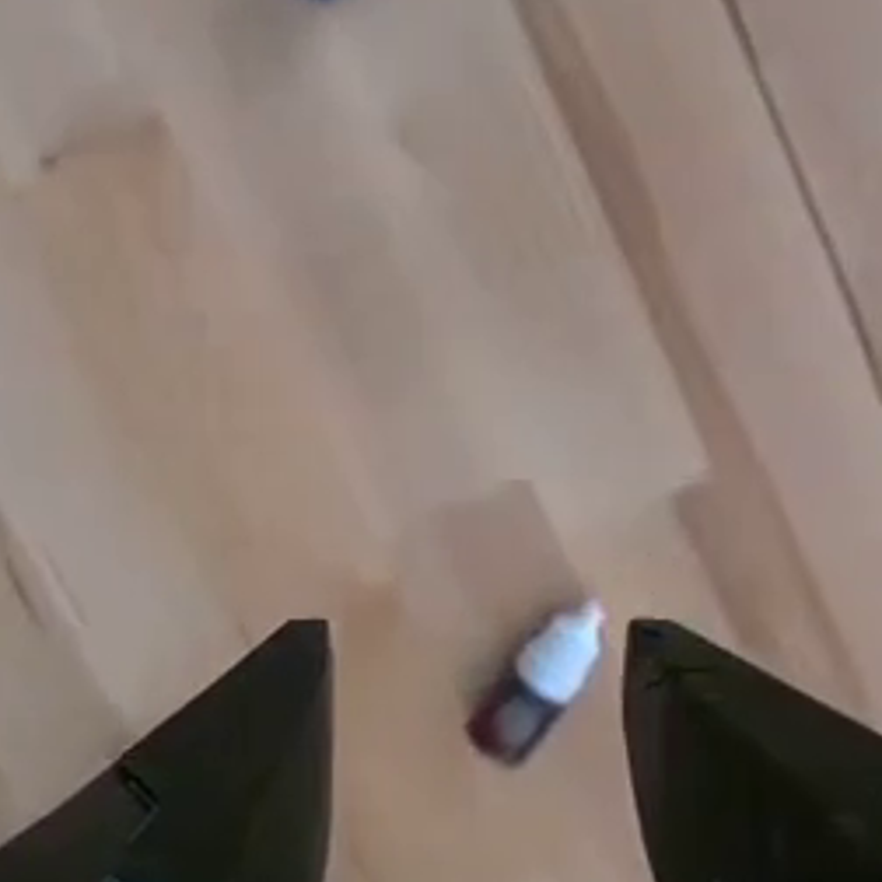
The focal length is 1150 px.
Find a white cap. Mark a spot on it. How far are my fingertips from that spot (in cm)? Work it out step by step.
Where the fingertips would meet: pixel (501, 679), depth ≈ 10.9 cm
White cap: pixel (558, 656), depth ≈ 29.3 cm
Forward = object depth - fingertip depth = 29.3 - 10.9 = 18.4 cm
Right of the fingertips ≈ 3.2 cm
Down from the fingertips ≈ 2.5 cm
Distance = √(forward² + right² + down²) = √(18.4² + 3.2² + 2.5²) = 18.8 cm
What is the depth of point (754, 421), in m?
0.288
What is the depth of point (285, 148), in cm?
28.0
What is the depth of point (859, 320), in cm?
27.9
